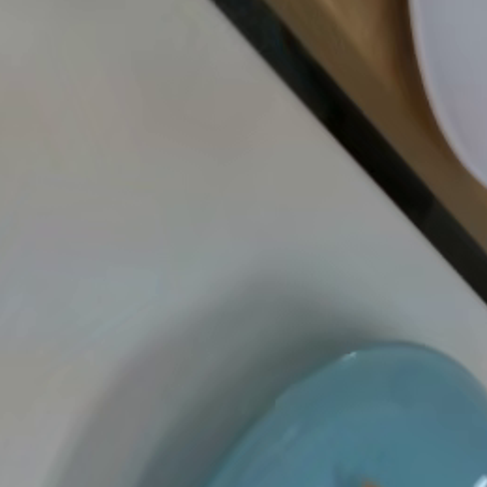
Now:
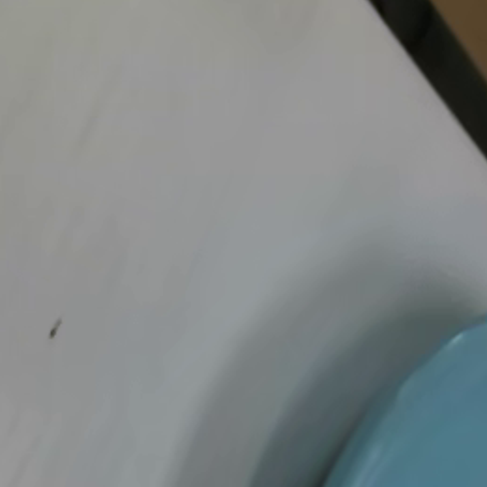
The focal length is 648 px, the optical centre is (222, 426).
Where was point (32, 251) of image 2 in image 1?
[369, 267]
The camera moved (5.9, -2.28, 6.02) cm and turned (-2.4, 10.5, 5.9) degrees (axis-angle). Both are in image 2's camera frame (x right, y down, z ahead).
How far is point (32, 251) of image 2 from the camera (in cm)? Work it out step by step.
Match in image 1: (369, 267)
Lens distortion: small
Corrected for the turn = (369, 267) rotated by (2.4, -10.5, -5.9) degrees = (231, 234)
Disparity in x = 231 - 32 = 199 px
Pixels from centre = 231 - 222 = 9 px
Depth = (focal length * move right - pixels from centre * move ahead) / disparity = (648 * 5.9 - 9 * 6.02) / 199 = (3823.2 - 54.18) / 199 = 3769.02 / 199 = 18.9 cm
